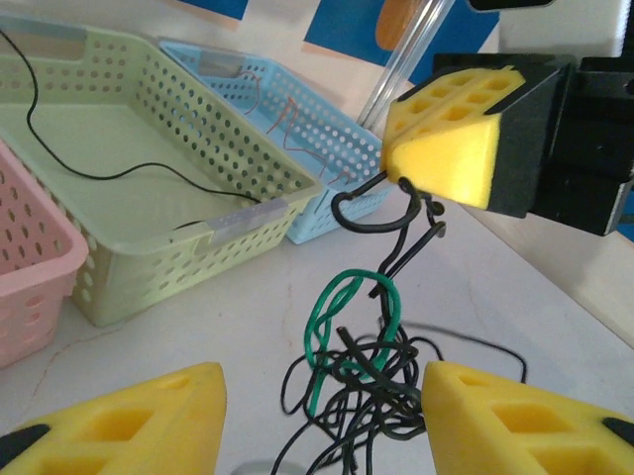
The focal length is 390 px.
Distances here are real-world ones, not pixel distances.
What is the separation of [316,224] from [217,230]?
6.75 inches

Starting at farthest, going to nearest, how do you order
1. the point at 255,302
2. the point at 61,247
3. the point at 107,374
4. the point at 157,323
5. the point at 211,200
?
the point at 211,200 → the point at 255,302 → the point at 157,323 → the point at 107,374 → the point at 61,247

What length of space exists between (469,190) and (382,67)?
749 millimetres

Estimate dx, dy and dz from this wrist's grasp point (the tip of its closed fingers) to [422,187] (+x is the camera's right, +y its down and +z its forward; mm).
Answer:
(37, -53, 49)

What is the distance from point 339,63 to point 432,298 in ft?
1.561

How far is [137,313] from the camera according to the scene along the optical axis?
27.0 cm

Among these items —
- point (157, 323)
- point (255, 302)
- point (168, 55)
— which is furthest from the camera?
point (168, 55)

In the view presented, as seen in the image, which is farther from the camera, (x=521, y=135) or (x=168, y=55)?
(x=168, y=55)

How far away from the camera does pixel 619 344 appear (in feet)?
1.980

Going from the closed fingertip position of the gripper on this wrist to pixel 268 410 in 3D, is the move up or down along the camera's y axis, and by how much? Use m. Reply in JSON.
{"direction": "down", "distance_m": 0.082}

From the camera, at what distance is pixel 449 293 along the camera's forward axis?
0.486 m

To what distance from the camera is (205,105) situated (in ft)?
1.338

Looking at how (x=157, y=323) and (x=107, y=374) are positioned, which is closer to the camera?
(x=107, y=374)

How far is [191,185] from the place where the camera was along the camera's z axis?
1.330 ft

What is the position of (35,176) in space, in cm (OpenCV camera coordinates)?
(-15.5, -3.3, 21.2)

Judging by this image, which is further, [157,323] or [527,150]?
[157,323]

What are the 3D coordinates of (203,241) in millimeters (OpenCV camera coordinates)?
(-72, 3, 245)

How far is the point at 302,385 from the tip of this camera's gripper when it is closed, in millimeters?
208

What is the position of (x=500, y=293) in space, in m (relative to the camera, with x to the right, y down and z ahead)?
(0.260, 0.080, 0.550)

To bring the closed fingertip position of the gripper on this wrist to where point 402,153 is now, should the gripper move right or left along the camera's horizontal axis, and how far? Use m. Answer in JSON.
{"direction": "right", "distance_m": 0.029}

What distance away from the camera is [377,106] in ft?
2.799

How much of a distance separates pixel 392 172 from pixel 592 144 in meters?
0.085

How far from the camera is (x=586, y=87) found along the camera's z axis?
0.153 m

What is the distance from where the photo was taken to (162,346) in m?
0.261

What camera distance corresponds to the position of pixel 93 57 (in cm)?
40.4

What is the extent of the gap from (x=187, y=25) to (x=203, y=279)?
351mm

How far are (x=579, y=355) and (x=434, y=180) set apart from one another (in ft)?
1.694
